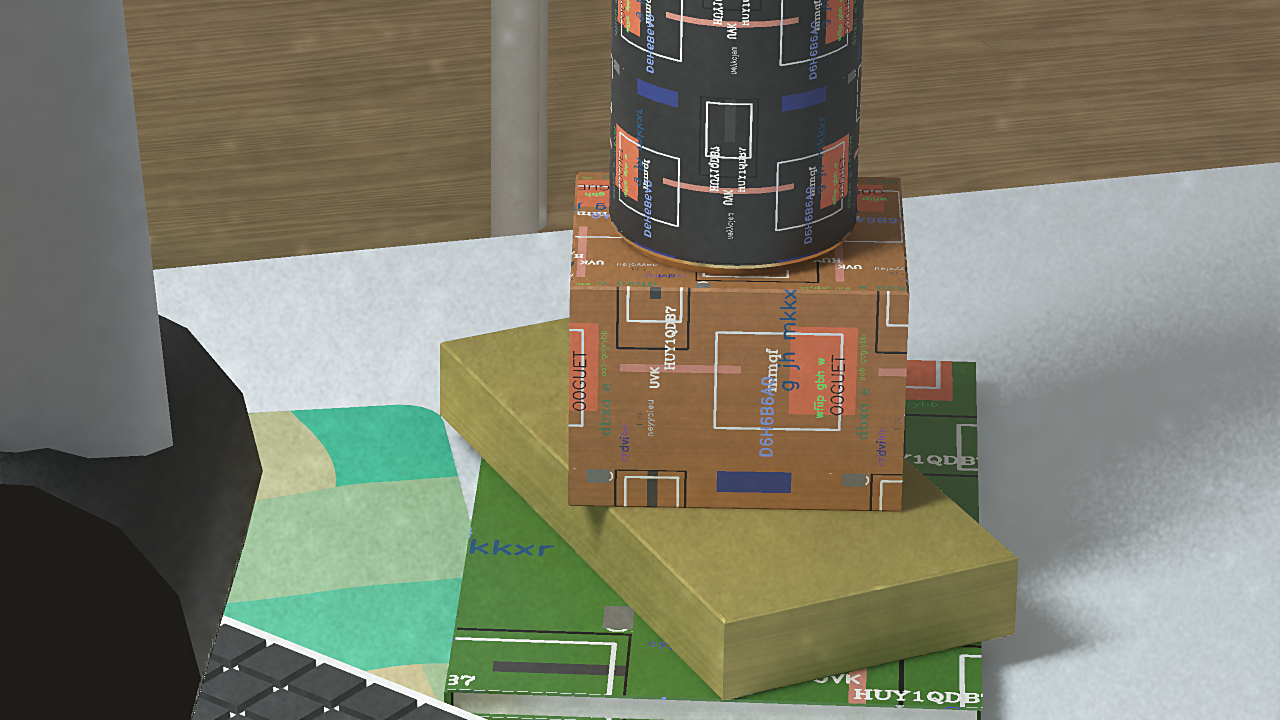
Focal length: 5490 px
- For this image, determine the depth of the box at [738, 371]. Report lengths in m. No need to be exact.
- 1.6 m.
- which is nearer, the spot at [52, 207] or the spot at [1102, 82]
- The spot at [52, 207].
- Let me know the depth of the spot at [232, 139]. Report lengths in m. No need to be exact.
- 3.7 m.
